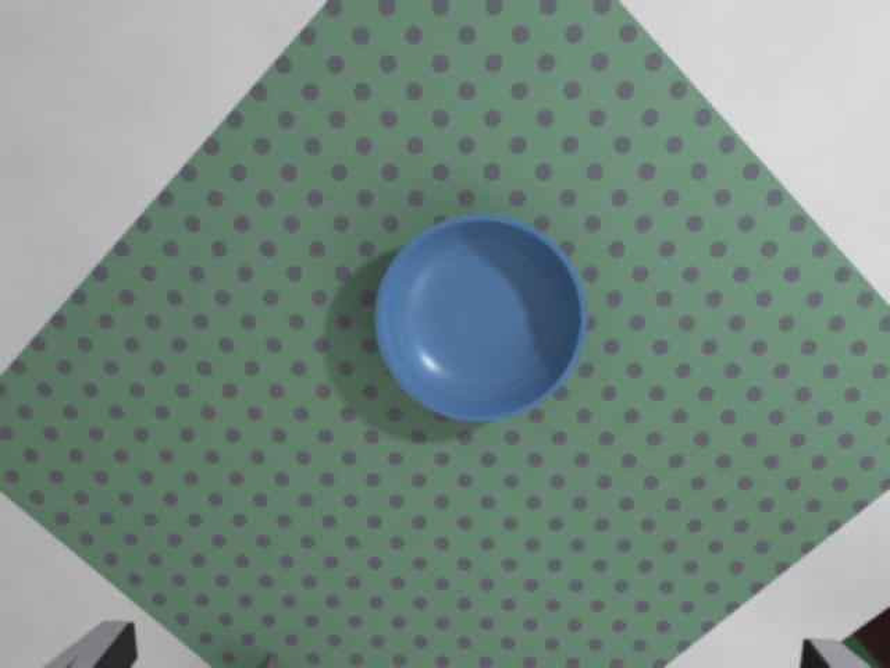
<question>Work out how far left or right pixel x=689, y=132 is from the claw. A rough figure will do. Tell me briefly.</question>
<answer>Looks like 4 in to the right.</answer>
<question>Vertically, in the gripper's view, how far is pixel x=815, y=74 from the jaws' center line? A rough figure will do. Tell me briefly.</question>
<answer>Around 5 in up, I think.</answer>
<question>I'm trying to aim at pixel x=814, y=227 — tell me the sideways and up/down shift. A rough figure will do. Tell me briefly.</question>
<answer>About 7 in to the right and 2 in up.</answer>
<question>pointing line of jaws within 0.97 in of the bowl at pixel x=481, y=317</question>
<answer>yes</answer>
